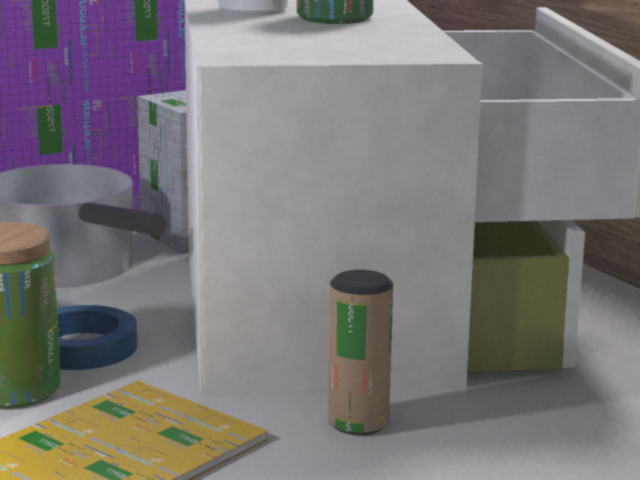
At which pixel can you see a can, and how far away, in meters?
[360, 351], 1.163 meters

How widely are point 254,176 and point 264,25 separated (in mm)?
229

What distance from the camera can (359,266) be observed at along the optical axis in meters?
1.24

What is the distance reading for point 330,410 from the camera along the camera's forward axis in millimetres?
1197

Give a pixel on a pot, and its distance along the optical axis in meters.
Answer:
[82,222], 1.510 meters

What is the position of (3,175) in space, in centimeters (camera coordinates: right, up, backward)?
(-36.5, 7.4, -161.5)

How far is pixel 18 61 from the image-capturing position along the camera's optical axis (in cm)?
200.1

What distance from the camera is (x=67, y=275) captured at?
4.997ft

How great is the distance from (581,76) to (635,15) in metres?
0.21

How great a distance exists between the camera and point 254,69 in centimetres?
117.3

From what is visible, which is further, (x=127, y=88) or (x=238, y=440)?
(x=127, y=88)

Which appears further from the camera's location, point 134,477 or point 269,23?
point 269,23

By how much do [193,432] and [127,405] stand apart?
81 mm

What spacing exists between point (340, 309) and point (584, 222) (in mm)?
610

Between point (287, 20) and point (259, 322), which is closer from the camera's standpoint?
point (259, 322)

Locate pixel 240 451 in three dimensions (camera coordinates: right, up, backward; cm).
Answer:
(-6.6, -17.5, -115.6)

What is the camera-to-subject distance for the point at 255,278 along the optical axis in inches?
48.44

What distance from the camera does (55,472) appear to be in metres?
1.10

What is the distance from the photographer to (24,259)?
1.20 metres
